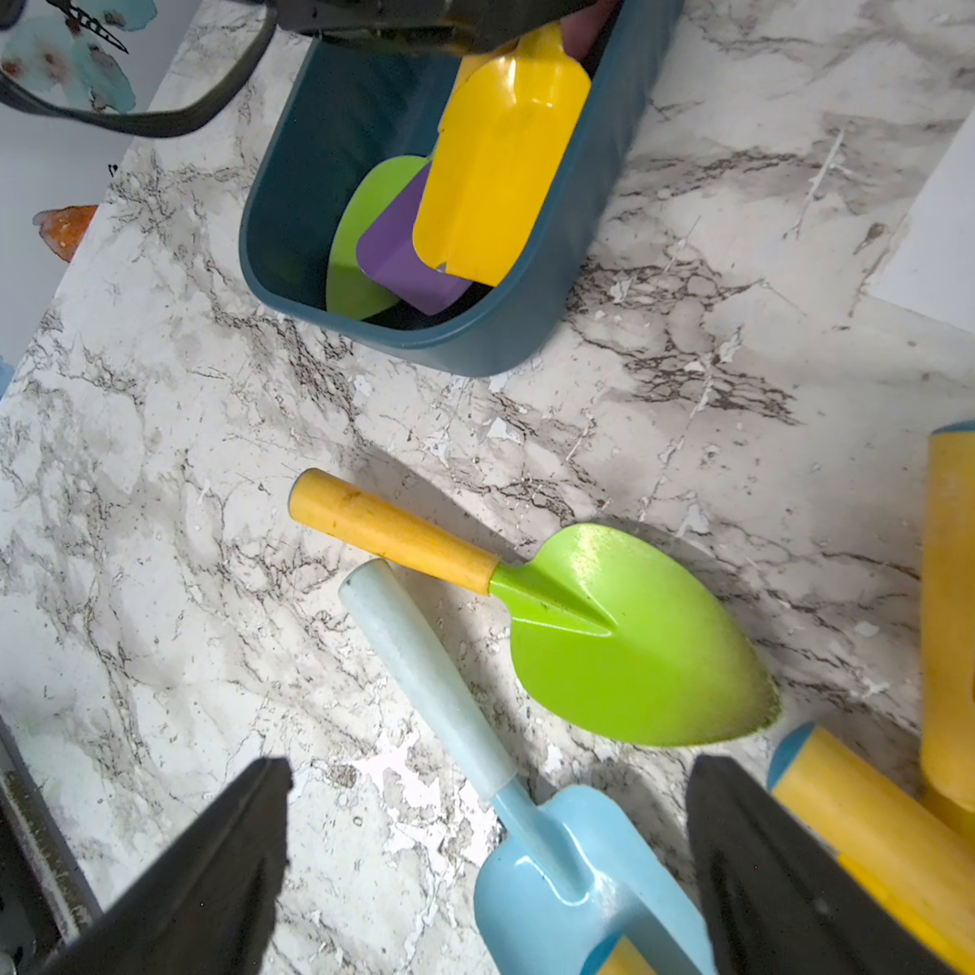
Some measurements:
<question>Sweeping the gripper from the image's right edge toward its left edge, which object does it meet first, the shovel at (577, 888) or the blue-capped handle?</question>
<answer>the shovel</answer>
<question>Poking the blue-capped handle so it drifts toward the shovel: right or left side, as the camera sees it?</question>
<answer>left</answer>
